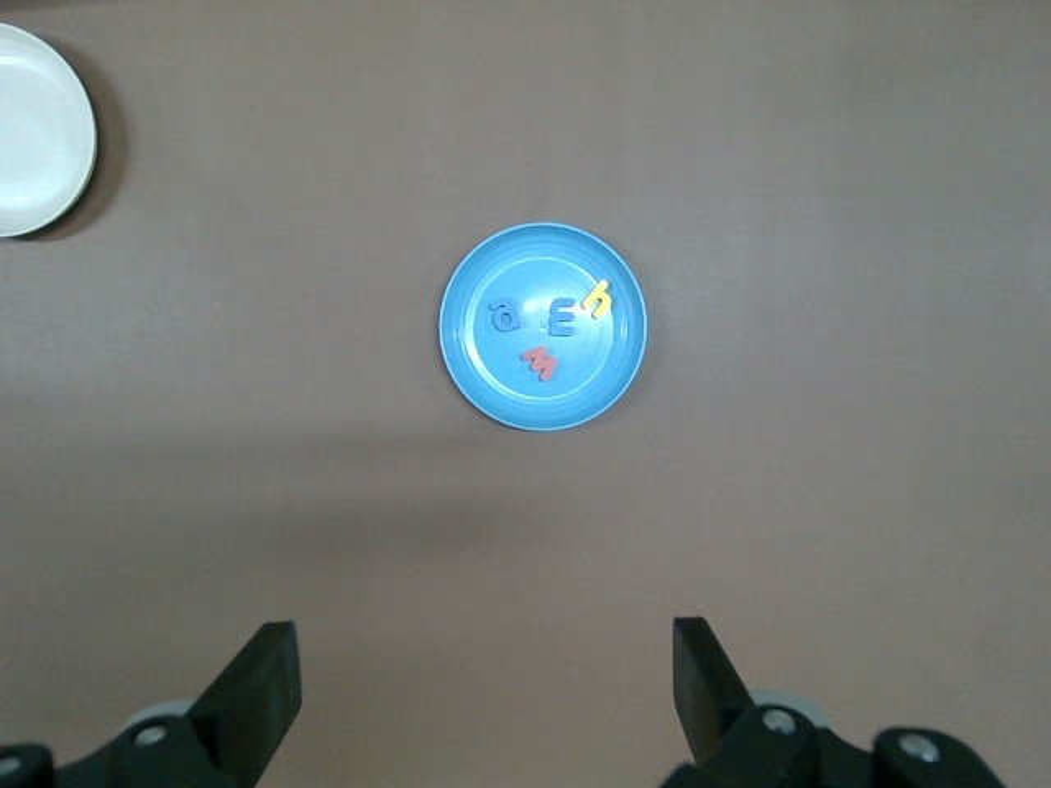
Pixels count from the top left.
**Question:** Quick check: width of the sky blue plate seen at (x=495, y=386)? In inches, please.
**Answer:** 7.8 inches

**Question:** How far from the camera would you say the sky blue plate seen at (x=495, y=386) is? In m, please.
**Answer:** 0.624 metres

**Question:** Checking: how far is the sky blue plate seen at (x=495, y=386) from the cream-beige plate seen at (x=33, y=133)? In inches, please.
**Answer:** 20.2 inches

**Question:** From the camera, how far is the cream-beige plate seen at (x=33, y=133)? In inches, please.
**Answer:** 24.1 inches

